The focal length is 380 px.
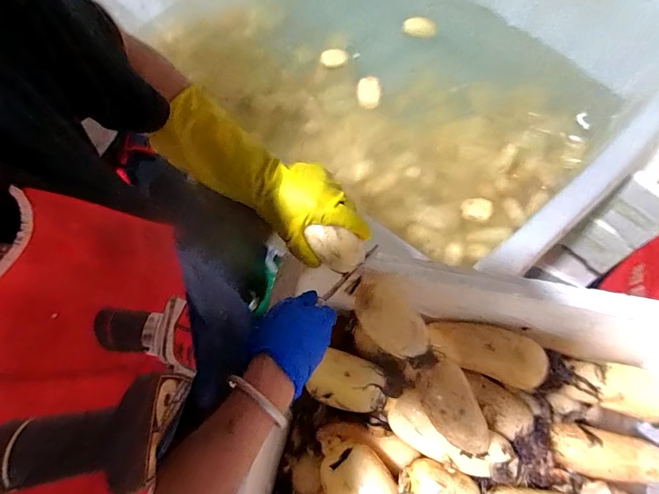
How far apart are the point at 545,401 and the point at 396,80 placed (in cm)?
112.6

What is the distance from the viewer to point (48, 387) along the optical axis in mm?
162

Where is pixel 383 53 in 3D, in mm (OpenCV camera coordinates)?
(200, -716, 1396)

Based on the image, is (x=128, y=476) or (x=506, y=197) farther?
(x=506, y=197)

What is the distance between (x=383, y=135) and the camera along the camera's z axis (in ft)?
3.841

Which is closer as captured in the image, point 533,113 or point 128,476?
point 128,476

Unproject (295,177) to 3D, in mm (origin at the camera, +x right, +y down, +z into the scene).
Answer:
(-37, -76, 412)

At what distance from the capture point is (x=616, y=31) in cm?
117.9

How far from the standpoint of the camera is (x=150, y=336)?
9.07 inches

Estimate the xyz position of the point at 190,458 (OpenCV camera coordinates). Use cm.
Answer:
(-10.1, 15.5, 27.8)

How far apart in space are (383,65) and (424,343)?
1.230 m

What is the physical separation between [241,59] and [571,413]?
1.354 metres

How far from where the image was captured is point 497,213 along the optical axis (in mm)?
1050

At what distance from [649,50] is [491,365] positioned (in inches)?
48.17

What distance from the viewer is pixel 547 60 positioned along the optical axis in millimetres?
1335

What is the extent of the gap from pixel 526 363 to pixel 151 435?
44.8cm

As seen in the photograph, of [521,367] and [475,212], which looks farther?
[475,212]

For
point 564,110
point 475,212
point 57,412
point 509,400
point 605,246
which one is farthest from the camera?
point 564,110

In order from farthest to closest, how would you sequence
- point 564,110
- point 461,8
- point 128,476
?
1. point 461,8
2. point 564,110
3. point 128,476

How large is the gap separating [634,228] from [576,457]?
75.7 cm

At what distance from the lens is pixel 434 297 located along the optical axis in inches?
19.82

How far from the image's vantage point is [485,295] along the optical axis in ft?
1.504

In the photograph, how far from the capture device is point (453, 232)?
3.429 ft
